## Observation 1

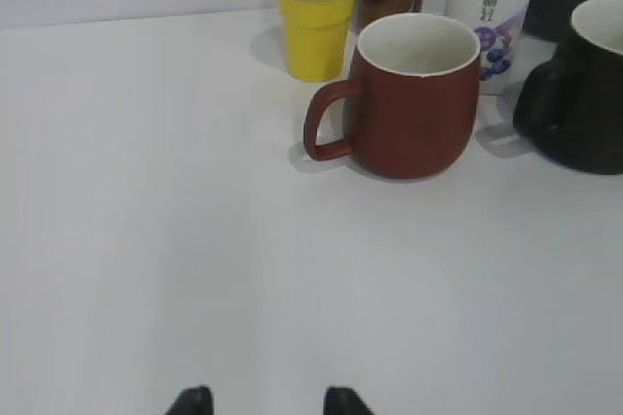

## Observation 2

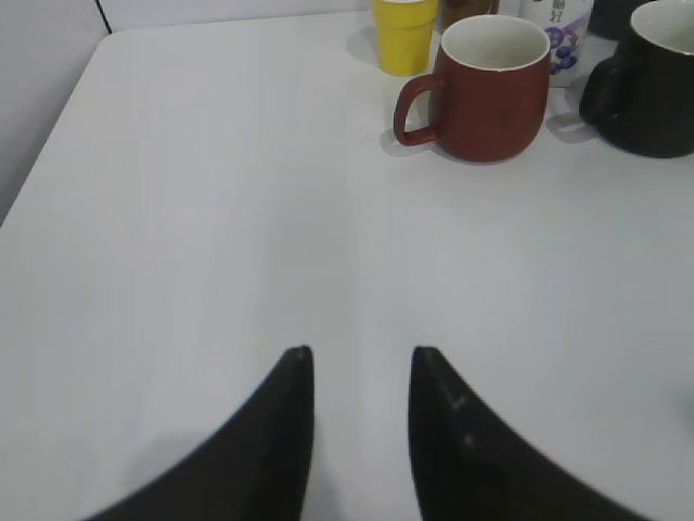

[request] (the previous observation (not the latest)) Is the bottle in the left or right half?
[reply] right
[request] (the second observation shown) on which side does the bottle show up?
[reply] right
